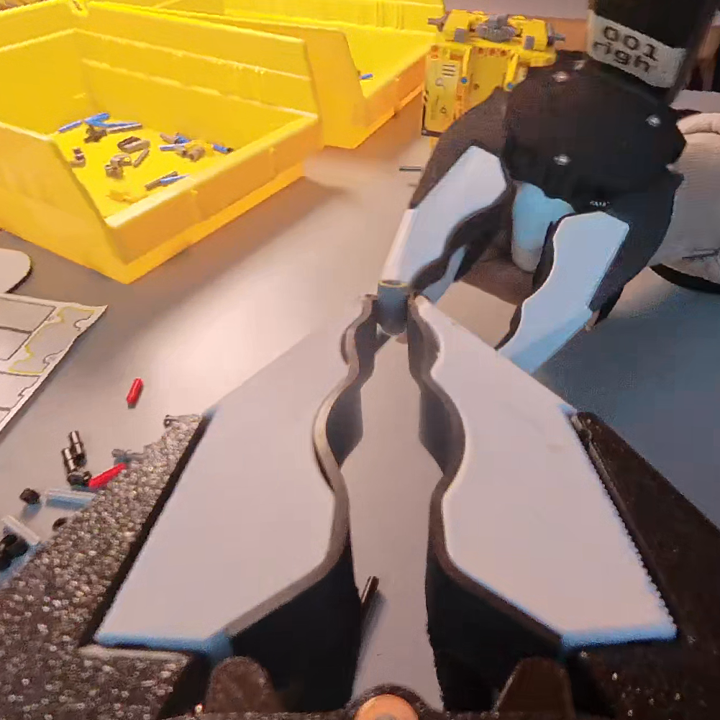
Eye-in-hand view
**Question:** Distance of the surface at <623, 230> from the lens? No need to be exact.
**Answer:** ~22 centimetres

**Question:** Would the surface at <295, 531> be farther from the viewpoint than the surface at <52, 384>?
**Answer:** nope

**Question:** What's the distance to the surface at <129, 48> from the camera position? No need to be exact.
**Answer:** ~54 centimetres

**Question:** How far does the surface at <191, 323> lie from the point of view of this shot? No need to be exact.
**Answer:** ~36 centimetres

**Question:** how far is the surface at <237, 103> from the surface at <680, 406> in real life
No need to be exact.
**Answer:** ~42 centimetres

**Question:** Could you estimate how far the surface at <237, 103> is from the camera? No need to be exact.
**Answer:** ~50 centimetres

**Question:** How far back from the lens is the surface at <680, 406>? No need to be exact.
**Answer:** ~29 centimetres

